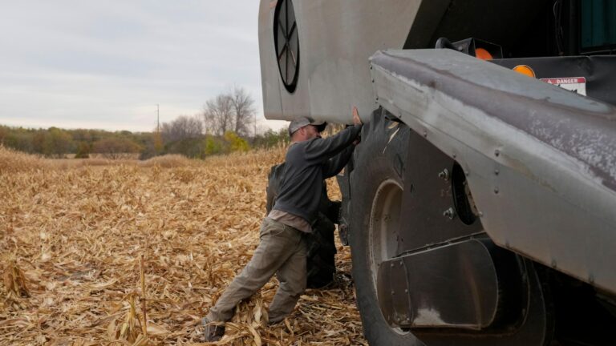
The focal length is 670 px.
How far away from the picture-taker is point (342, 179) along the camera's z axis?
4562 millimetres

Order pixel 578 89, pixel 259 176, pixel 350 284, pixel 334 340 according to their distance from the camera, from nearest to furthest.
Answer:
pixel 578 89
pixel 334 340
pixel 350 284
pixel 259 176

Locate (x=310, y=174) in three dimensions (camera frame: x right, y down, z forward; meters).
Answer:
(0.02, 0.01, 4.80)

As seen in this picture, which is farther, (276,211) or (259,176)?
(259,176)

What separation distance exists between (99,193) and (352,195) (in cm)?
1033

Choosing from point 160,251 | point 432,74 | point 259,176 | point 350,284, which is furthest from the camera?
point 259,176

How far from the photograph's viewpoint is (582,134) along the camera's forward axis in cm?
194

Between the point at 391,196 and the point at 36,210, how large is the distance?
10027mm

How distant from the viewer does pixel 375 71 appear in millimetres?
3021

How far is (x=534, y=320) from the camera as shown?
236 cm

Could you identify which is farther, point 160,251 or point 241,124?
point 241,124

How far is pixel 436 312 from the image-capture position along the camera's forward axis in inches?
109

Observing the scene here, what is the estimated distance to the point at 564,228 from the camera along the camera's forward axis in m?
1.90

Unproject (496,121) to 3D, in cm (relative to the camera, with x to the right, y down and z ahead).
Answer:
(61, -17, 217)

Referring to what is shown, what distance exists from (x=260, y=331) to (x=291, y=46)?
2560 mm

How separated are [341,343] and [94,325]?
2.00m

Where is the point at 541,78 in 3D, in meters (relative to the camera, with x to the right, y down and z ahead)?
(1.06, -0.43, 3.03)

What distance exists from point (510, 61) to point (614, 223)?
1.40 metres

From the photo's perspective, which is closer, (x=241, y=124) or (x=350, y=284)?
(x=350, y=284)

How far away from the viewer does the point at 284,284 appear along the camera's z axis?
503 centimetres

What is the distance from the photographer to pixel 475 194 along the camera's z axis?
7.37 ft

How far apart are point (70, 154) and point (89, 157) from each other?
17950 mm

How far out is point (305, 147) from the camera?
4762 mm
